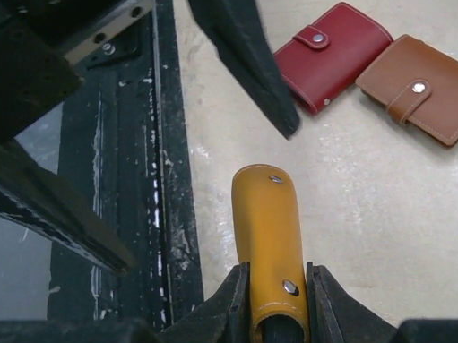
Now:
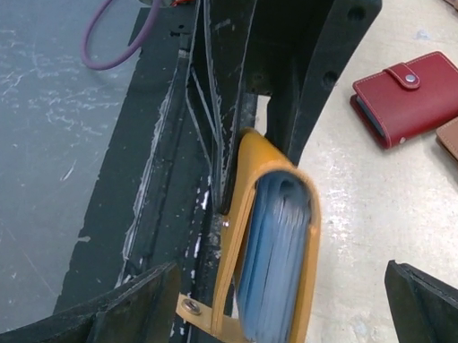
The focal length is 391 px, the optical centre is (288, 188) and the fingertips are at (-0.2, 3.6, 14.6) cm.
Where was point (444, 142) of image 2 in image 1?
[366, 91]
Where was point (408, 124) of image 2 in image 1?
[327, 83]
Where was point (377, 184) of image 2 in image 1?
[314, 151]
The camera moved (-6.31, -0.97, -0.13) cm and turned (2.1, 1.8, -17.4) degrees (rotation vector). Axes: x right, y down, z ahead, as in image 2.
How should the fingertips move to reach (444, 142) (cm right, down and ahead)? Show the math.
Same point in image 1: (366, 91)
Lens distortion: small
With the camera's turn undone = (366, 91) rotated by (-2.1, -1.8, 17.4) degrees = (376, 132)
Disparity in x = 376 - 444 = -68 px
Pixels from centre = 376 - 288 = 88 px
Depth = (focal length * move right - pixels from centre * move ahead) / disparity = (391 * (-6.31) - 88 * (-0.13)) / (-68) = (-2467.21 - (-11.44)) / (-68) = -2455.77 / (-68) = 36.1 cm
Right of the camera = (x - centre x) * depth / focal length = (444 - 288) * 36.1 / 391 = 14.4 cm
Down from the camera = (y - centre y) * depth / focal length = (142 - 188) * 36.1 / 391 = -4.2 cm
From the fingertips = (right, down, depth) - fingertips = (14.4, -4.2, 36.1) - (-0.2, 3.6, 14.6) = (14.6, -7.8, 21.5) cm
Between the fingers? no
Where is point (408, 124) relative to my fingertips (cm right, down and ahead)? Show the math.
Same point in image 1: (327, 83)
Lens distortion: small
With the camera's turn undone = (327, 83) rotated by (-2.1, -1.8, 17.4) degrees = (342, 113)
Disparity in x = 342 - 408 = -66 px
Pixels from centre = 342 - 288 = 54 px
Depth = (focal length * move right - pixels from centre * move ahead) / disparity = (391 * (-6.31) - 54 * (-0.13)) / (-66) = (-2467.21 - (-7.02)) / (-66) = -2460.19 / (-66) = 37.3 cm
Right of the camera = (x - centre x) * depth / focal length = (408 - 288) * 37.3 / 391 = 11.4 cm
Down from the camera = (y - centre y) * depth / focal length = (124 - 188) * 37.3 / 391 = -6.1 cm
From the fingertips = (right, down, depth) - fingertips = (11.4, -6.1, 37.3) - (-0.2, 3.6, 14.6) = (11.6, -9.7, 22.7) cm
Between the fingers? no
